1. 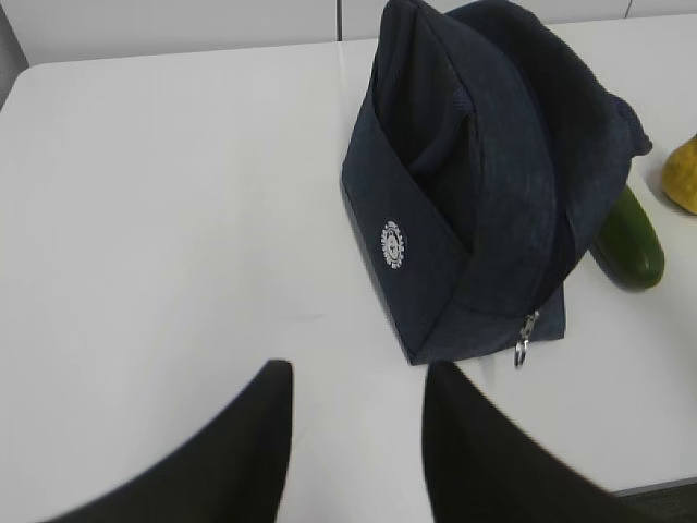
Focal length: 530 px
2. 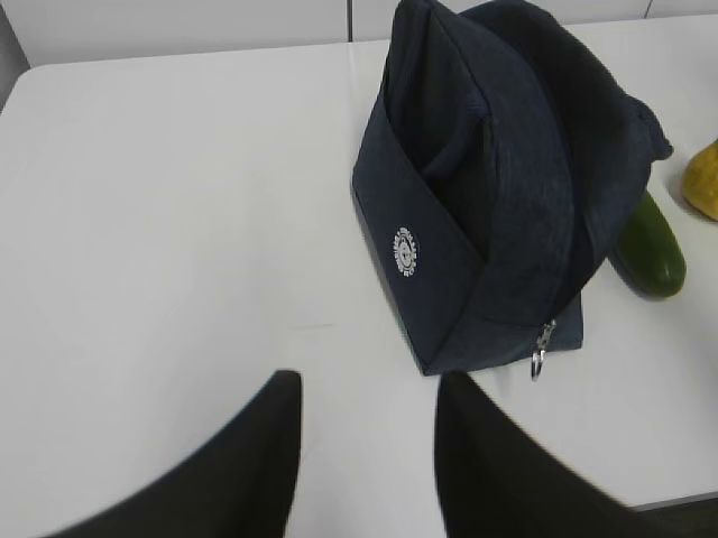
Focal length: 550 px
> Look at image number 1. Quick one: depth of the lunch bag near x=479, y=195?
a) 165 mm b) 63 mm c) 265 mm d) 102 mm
c
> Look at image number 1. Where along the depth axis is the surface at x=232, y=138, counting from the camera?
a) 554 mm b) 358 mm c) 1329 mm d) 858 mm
a
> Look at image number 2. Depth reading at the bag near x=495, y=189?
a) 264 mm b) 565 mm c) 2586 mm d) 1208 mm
a
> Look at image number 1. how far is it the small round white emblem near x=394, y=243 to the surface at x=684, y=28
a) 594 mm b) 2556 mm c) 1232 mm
a
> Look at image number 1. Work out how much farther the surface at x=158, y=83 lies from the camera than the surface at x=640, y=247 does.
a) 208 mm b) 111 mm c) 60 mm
a
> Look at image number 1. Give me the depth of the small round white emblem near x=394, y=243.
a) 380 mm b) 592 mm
a
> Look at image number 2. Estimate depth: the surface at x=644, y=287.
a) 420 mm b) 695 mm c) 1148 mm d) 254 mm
a
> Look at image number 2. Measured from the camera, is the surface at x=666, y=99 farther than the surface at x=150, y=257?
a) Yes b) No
a
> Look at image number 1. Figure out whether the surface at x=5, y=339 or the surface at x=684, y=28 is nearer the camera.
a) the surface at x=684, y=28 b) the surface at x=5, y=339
b
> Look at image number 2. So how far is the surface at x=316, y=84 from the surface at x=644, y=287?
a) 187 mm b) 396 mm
b
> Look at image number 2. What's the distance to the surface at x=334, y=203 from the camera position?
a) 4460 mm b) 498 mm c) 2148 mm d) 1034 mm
b
